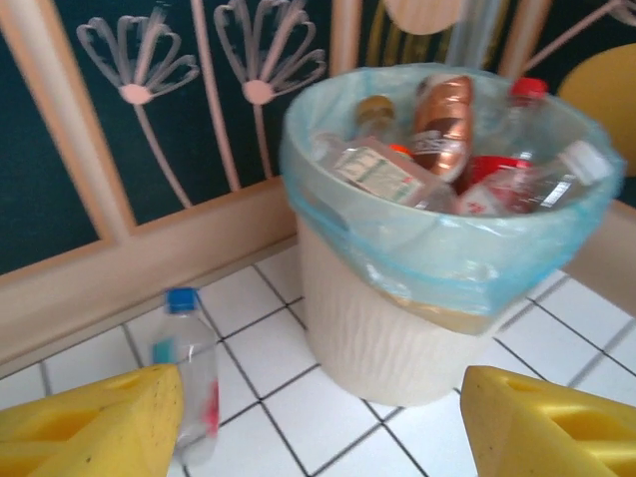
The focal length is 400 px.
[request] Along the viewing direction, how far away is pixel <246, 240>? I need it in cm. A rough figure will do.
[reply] The camera sees pixel <246, 240> at a depth of 64 cm.
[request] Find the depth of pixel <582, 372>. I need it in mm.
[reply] From the viewpoint of this photo, pixel <582, 372> is 492 mm away.
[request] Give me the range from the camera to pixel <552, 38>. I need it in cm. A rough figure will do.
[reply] Measured from the camera, pixel <552, 38> is 58 cm away.
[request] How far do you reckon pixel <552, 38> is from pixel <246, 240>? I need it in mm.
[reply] As the crow flies, pixel <552, 38> to pixel <246, 240> is 551 mm.
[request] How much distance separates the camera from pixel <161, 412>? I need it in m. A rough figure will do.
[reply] Pixel <161, 412> lies at roughly 0.08 m from the camera.
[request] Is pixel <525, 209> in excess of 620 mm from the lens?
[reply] no
